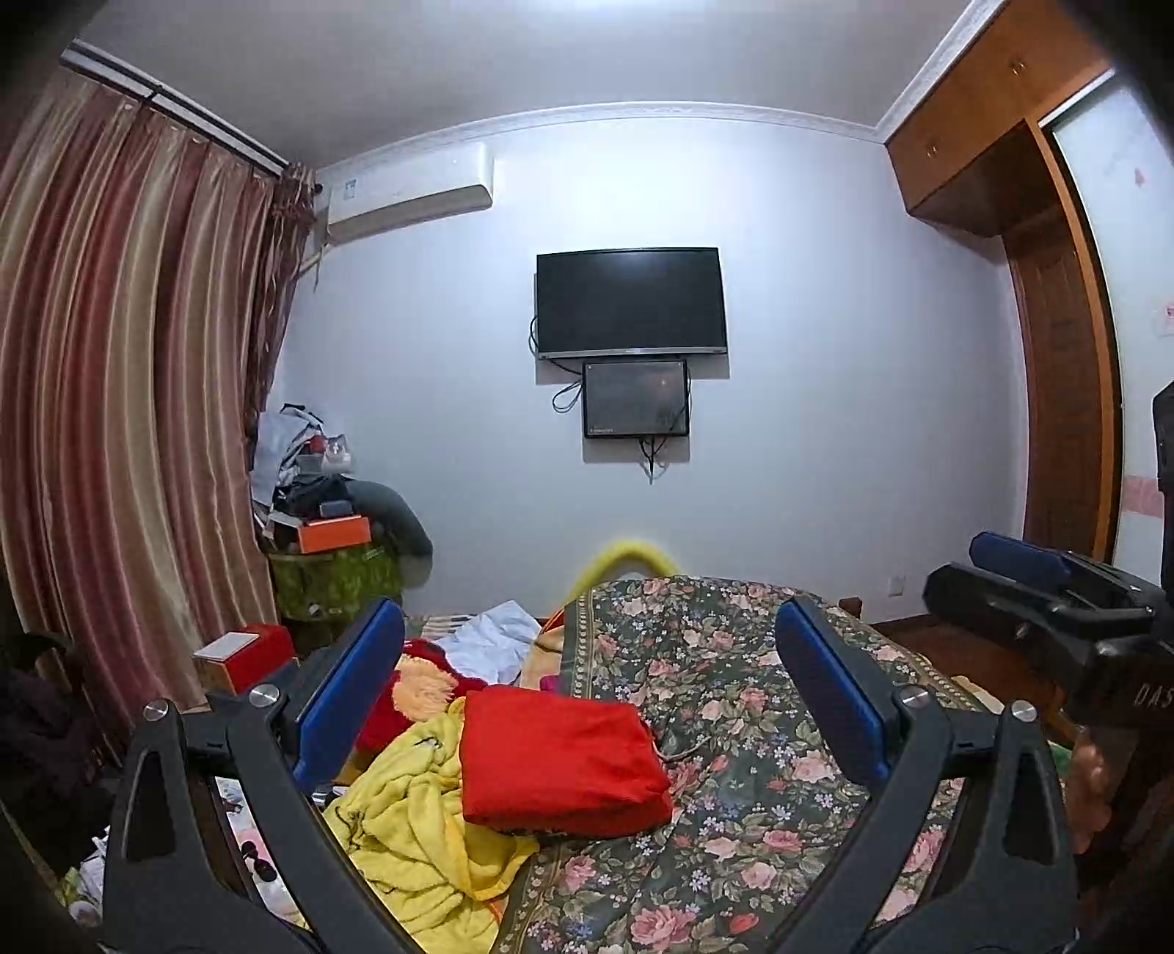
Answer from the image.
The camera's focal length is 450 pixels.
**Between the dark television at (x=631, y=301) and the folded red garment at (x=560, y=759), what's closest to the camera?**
The folded red garment is nearer the lens.

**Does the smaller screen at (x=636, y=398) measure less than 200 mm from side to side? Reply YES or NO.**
NO.

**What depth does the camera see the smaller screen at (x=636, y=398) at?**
The camera is 169.5 cm from the smaller screen at (x=636, y=398).

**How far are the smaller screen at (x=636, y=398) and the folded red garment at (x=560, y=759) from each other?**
Roughly 140.2 cm.

